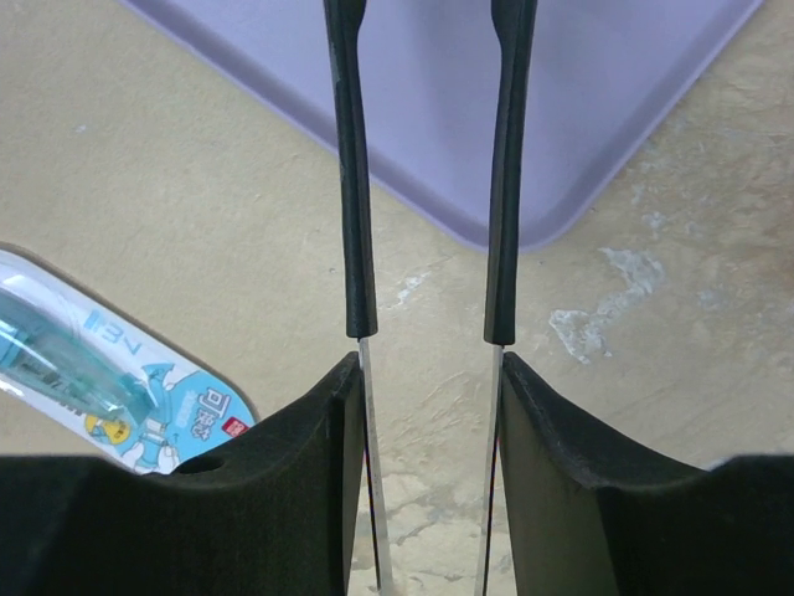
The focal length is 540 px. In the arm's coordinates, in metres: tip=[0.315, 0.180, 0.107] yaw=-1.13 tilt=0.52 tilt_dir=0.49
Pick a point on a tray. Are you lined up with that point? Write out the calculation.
Tray: pixel (436, 101)
Going straight down, the gripper lands at: (440, 261)
Offset right in the image ~ -0.002 m
Offset up in the image ~ 0.066 m
Image right, in the arm's axes = (cos(yaw), sin(yaw)) = (cos(-1.13), sin(-1.13)) = (0.427, -0.904)
Image up, in the arm's axes = (-sin(yaw), cos(yaw)) = (0.904, 0.427)
Move = offset right * image right + offset up * image up = -0.002 * (0.427, -0.904) + 0.066 * (0.904, 0.427) = (0.059, 0.030) m
Target = tip + move = (0.315, 0.180) + (0.059, 0.030) = (0.374, 0.210) m
Length of the move = sqrt(0.059**2 + 0.030**2) = 0.066 m
Lined up (within 0.02 m)? 0.066 >= 0.02, so no
